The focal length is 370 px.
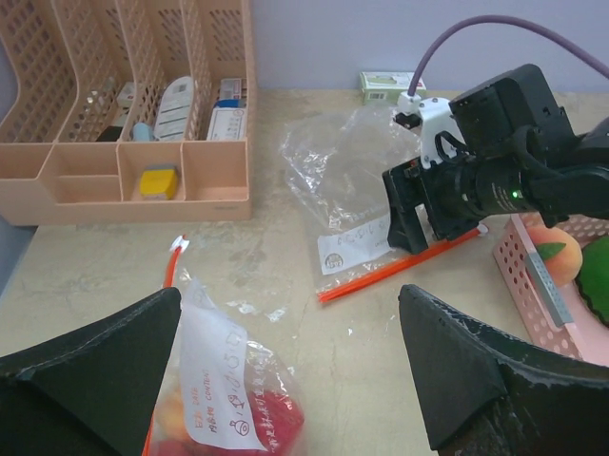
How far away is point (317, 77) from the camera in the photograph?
0.69 metres

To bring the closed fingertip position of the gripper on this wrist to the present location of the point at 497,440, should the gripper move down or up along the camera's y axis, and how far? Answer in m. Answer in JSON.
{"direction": "down", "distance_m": 0.018}

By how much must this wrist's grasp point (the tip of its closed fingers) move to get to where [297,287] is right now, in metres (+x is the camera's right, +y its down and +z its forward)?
(-0.007, 0.044, 0.307)

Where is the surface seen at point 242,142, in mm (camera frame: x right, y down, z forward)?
(-87, -115, 477)

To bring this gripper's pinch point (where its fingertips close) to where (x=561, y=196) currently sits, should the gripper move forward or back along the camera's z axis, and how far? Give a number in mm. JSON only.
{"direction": "forward", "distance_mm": 119}

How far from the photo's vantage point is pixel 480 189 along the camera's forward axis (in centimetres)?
34.0

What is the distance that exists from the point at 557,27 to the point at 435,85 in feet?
0.70

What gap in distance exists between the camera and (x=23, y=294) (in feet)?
1.44

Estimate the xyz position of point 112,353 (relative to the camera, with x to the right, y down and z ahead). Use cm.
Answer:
(-5.1, 3.2, 9.5)

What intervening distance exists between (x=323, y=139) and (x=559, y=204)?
0.40m

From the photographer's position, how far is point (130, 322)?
10.4 cm

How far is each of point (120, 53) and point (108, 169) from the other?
0.28m

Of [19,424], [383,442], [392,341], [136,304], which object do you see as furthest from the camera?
[392,341]

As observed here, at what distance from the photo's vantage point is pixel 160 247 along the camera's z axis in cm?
48.3

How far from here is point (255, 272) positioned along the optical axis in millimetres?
466

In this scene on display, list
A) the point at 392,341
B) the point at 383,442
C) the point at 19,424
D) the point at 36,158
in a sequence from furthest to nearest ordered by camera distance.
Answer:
the point at 36,158
the point at 392,341
the point at 383,442
the point at 19,424

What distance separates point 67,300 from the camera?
0.44 m

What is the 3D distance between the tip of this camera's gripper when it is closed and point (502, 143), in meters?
0.24

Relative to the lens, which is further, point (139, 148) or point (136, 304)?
point (139, 148)

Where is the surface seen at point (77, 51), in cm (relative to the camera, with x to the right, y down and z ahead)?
(-34.6, -26.8, 54.6)

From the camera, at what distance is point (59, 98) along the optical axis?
59.9 cm

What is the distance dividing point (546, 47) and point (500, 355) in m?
0.78

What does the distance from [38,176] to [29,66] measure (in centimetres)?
22.3

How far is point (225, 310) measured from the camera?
1.428 feet

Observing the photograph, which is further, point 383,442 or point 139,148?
point 139,148

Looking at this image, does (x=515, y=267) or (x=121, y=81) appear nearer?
(x=515, y=267)

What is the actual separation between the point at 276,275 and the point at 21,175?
0.35m
